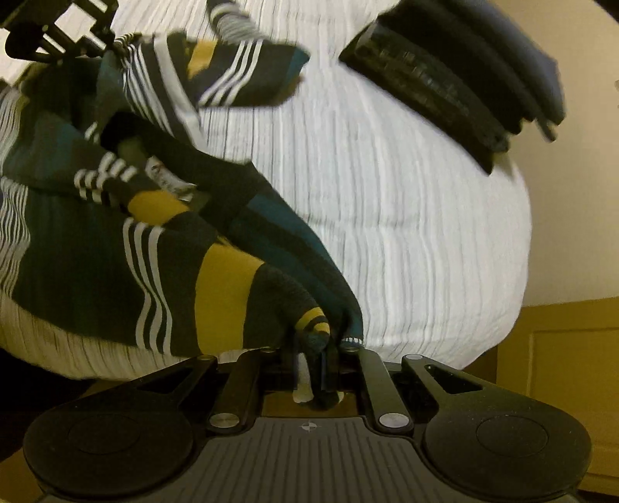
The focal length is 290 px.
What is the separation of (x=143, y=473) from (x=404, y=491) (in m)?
0.05

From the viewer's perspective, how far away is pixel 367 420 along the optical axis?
0.06 meters

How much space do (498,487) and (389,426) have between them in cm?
2.8

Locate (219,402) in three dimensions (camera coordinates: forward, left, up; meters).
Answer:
(0.064, 0.023, -0.033)

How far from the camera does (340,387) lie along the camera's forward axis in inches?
3.68

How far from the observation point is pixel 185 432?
51 mm

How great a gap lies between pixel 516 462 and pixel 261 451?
51 mm

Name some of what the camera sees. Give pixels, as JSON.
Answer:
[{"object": "white bed", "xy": [387, 231]}]

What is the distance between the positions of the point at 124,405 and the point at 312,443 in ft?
0.15

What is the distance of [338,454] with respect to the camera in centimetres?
4.9

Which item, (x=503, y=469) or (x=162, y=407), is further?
(x=162, y=407)

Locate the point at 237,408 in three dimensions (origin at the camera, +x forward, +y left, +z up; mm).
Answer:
(62, 18, -32)

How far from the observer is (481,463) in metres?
0.04

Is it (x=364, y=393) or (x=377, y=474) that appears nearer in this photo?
(x=377, y=474)

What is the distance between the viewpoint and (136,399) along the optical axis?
59 mm

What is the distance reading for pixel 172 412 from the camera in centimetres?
5.7

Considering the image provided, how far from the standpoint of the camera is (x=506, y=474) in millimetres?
35
